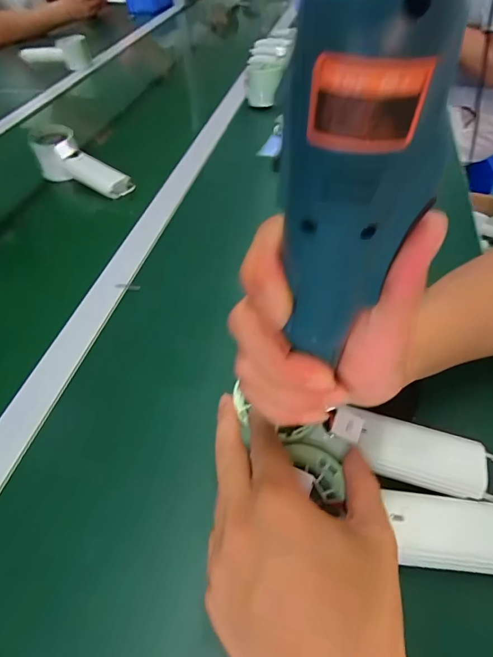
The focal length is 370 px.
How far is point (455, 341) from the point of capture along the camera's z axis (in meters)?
0.260

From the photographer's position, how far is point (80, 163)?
1.825ft

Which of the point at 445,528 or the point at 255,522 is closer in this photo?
the point at 255,522

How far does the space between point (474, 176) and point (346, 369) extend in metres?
1.726

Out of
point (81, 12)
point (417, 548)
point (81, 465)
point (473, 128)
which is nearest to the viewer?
point (417, 548)

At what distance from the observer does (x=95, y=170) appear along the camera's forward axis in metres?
0.556

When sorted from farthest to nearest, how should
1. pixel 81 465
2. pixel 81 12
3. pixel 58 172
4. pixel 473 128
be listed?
pixel 81 12 → pixel 473 128 → pixel 58 172 → pixel 81 465

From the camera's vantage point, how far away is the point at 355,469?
227 millimetres

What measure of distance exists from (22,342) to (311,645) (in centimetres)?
103.8

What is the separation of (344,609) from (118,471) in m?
0.427

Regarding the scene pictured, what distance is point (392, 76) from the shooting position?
7.9cm

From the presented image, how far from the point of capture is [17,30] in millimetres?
1151

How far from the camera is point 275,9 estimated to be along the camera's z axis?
1504 millimetres

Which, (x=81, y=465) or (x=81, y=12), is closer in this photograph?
(x=81, y=465)

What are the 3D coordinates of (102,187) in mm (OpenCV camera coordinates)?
(-215, -211, 552)

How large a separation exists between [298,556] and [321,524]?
2.0 centimetres

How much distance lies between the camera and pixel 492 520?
0.765 feet

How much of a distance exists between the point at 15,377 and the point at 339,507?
1016 mm

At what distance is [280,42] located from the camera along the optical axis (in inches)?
33.71

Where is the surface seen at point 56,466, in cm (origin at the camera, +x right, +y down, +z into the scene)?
(-24.4, 17.7, 47.5)

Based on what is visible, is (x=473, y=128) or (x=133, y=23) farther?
(x=133, y=23)

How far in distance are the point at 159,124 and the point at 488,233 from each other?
42.56 inches

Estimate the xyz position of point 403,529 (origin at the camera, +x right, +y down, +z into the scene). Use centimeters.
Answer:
(9.6, 12.3, 22.6)
